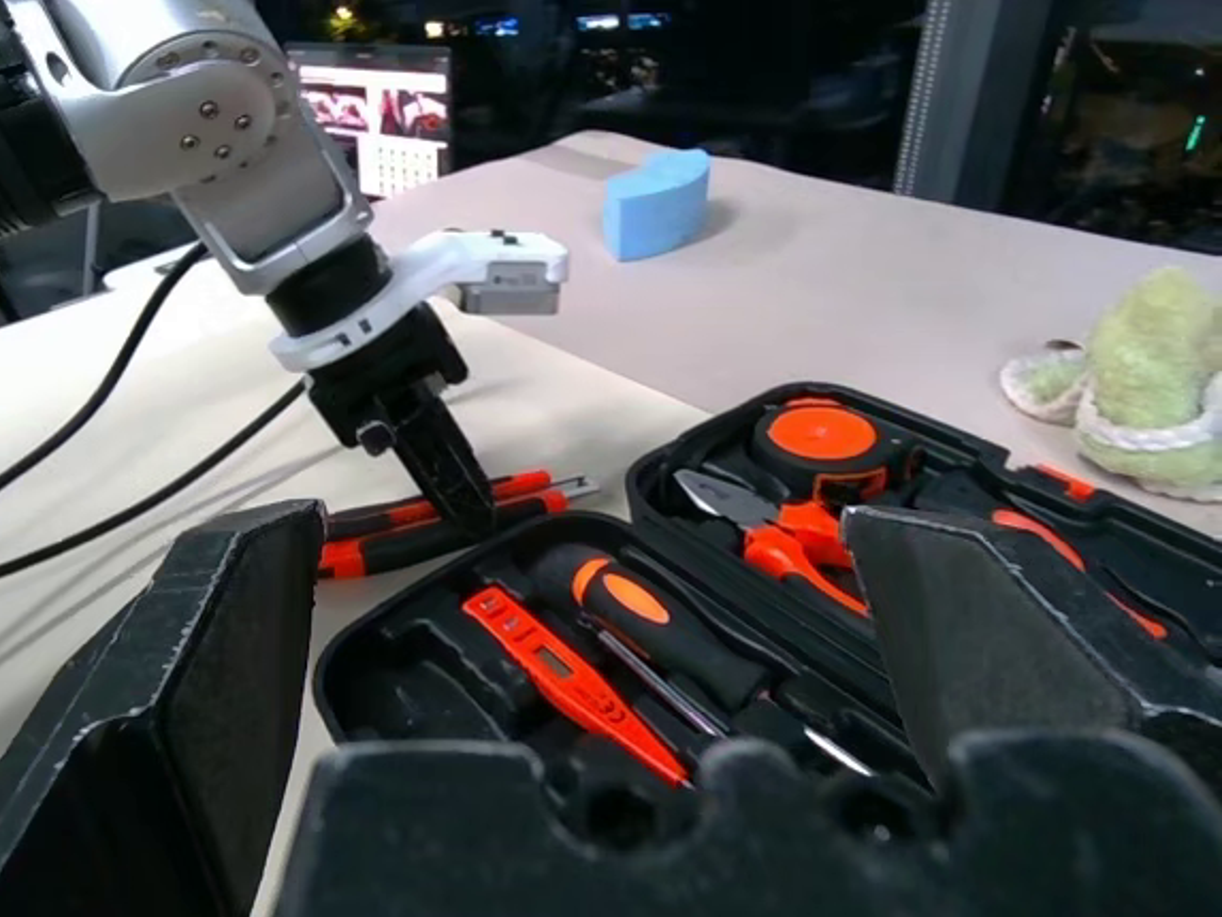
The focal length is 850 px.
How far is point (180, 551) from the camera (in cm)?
7.5
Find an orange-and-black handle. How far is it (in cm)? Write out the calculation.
Position in the image: (574, 572)
Edges: (635, 649), (668, 594)
Apparent size = sqrt((668 - 635)^2 + (649 - 594)^2) = 64 px
Real size ≈ 2.3 cm
Depth = focal length * real size / apparent size = 850 * 2.3 / 64 = 30.5 cm
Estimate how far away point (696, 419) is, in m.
0.433
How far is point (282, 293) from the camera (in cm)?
29.1
